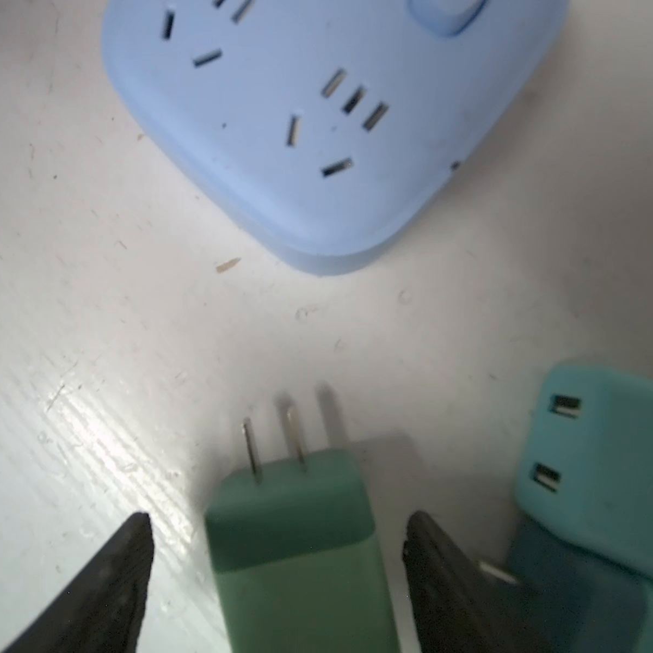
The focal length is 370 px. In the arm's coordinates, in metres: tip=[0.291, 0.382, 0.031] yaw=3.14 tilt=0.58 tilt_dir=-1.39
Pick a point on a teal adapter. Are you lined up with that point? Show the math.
Teal adapter: pixel (641, 486)
Going straight down, the gripper lands at: (282, 502)
Gap right in the picture ~ 0.083 m
Gap up in the picture ~ 0.014 m
Picture right, in the arm's axes = (cos(yaw), sin(yaw)) = (cos(3.14), sin(3.14)) = (-1.000, 0.002)
Picture up, in the arm's axes = (-sin(yaw), cos(yaw)) = (-0.002, -1.000)
Move = gap right * picture right + gap up * picture up = 0.083 * (-1.000, 0.002) + 0.014 * (-0.002, -1.000) = (-0.083, -0.014) m
Goal = tip + move = (0.291, 0.382) + (-0.083, -0.014) = (0.208, 0.368) m
Distance to move = sqrt((-0.083)**2 + (-0.014)**2) = 0.084 m
Lined up (within 0.02 m)? 0.084 >= 0.02, so no
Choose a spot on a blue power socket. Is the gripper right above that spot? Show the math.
Blue power socket: pixel (324, 113)
Going straight down, the gripper lands at: (282, 502)
Gap right in the picture ~ 0.014 m
Gap up in the picture ~ 0.096 m
Picture right, in the arm's axes = (cos(yaw), sin(yaw)) = (cos(3.14), sin(3.14)) = (-1.000, 0.002)
Picture up, in the arm's axes = (-sin(yaw), cos(yaw)) = (-0.002, -1.000)
Move = gap right * picture right + gap up * picture up = 0.014 * (-1.000, 0.002) + 0.096 * (-0.002, -1.000) = (-0.014, -0.096) m
Goal = tip + move = (0.291, 0.382) + (-0.014, -0.096) = (0.277, 0.286) m
Distance to move = sqrt((-0.014)**2 + (-0.096)**2) = 0.097 m
Lined up (within 0.02 m)? 0.097 >= 0.02, so no
